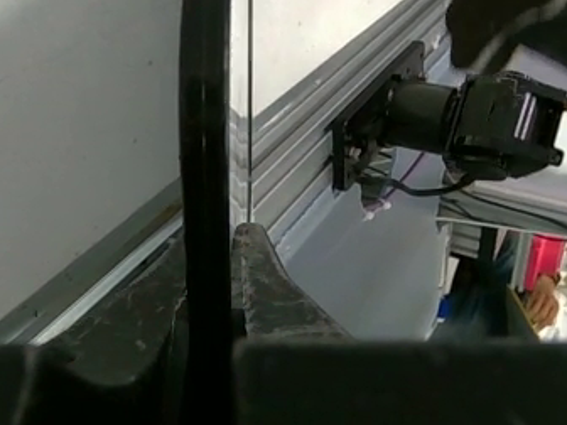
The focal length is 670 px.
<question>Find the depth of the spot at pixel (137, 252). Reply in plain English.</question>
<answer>Around 0.342 metres.</answer>
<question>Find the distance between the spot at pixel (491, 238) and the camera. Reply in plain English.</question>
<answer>The depth is 1.252 metres.</answer>
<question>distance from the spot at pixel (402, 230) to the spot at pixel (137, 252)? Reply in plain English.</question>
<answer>roughly 0.514 metres</answer>
